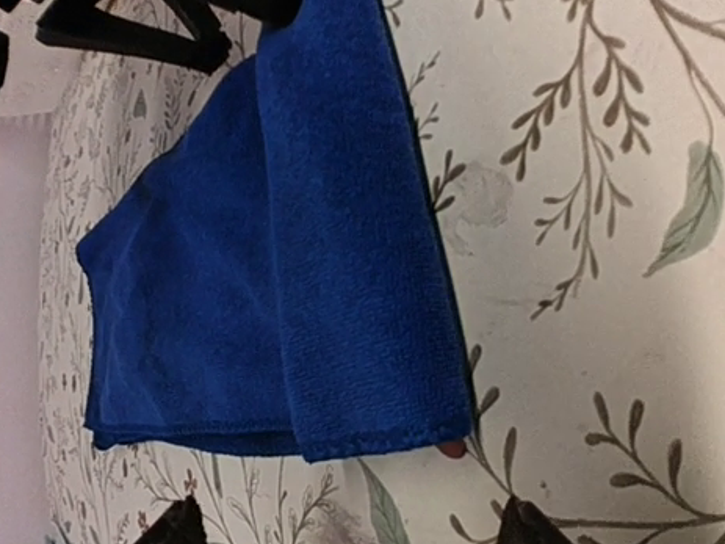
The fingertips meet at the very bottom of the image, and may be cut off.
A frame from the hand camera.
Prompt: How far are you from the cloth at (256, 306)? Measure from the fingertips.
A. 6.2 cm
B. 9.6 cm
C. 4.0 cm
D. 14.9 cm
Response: B. 9.6 cm

